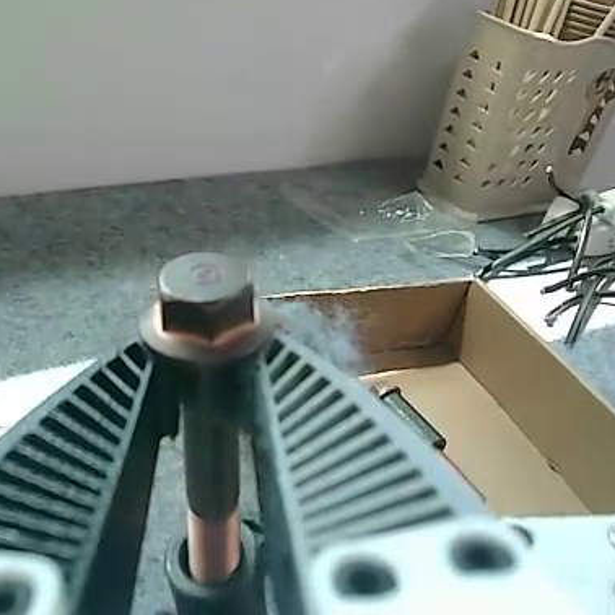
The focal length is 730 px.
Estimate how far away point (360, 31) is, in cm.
59.1
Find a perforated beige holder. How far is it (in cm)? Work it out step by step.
Location: (532, 98)
Endpoints: (484, 219), (558, 40)
Apparent size = sqrt((558 - 484)^2 + (219 - 40)^2) = 194 px
Real size: about 15.3 cm
Depth = focal length * real size / apparent size = 730 * 15.3 / 194 = 57.6 cm
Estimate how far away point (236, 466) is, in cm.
12.5
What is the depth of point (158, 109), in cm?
53.7
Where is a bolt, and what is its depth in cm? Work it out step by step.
Location: (207, 296)
Endpoints: (158, 296), (254, 296)
Apparent size = 254 - 158 = 96 px
Real size: about 1.5 cm
Depth = focal length * real size / apparent size = 730 * 1.5 / 96 = 11.4 cm
